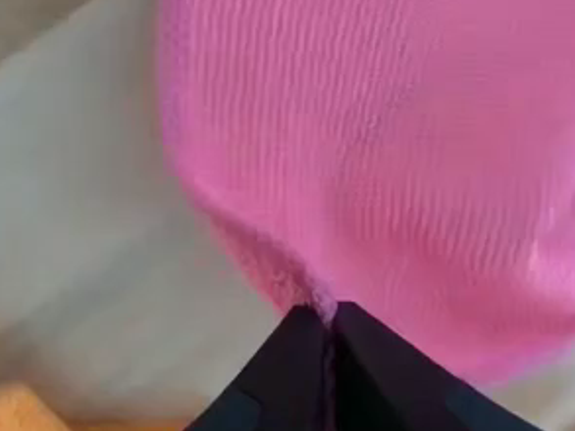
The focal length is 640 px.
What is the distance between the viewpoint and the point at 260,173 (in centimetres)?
11.9

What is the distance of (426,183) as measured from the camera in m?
0.13

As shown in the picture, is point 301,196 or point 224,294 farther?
point 224,294

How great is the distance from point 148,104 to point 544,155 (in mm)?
81

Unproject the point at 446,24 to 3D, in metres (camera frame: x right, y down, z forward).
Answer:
(0.030, -0.036, 0.120)

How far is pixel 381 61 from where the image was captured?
0.12 m

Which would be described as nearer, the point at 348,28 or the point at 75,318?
the point at 348,28

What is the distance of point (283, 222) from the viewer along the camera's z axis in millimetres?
123

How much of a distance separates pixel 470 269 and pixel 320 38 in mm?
59

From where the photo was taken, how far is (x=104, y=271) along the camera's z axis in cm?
13.6

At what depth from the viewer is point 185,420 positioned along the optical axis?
0.521ft

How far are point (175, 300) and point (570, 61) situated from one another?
98 mm

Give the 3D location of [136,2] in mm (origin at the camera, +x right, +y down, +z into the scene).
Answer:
(-29, -40, 118)

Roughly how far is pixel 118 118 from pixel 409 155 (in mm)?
58

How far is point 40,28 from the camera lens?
0.375 ft

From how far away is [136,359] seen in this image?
0.483 feet

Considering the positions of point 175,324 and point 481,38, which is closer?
point 481,38

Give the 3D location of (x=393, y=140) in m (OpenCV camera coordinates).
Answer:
(0.020, -0.015, 0.125)

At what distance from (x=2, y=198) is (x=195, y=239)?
41 mm

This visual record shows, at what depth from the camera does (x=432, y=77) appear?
12.4cm

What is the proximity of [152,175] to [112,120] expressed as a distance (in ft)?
0.05
